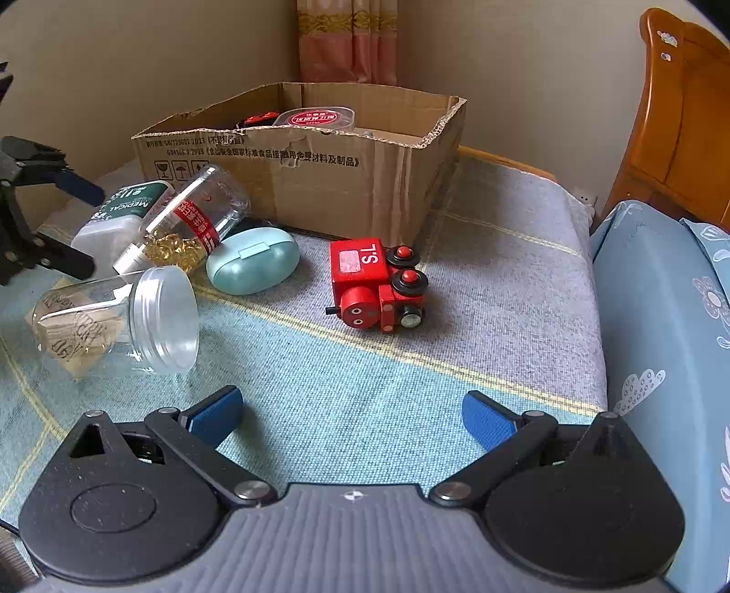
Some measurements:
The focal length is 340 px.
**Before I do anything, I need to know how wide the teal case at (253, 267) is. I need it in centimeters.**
5.8 cm

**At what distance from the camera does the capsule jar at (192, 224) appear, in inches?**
7.1 in

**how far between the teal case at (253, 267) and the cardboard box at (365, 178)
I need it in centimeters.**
8.3 cm

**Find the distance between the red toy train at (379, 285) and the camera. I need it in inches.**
6.8 in

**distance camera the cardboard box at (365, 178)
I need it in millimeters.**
190 mm

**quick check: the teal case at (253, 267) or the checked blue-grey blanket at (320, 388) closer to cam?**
the checked blue-grey blanket

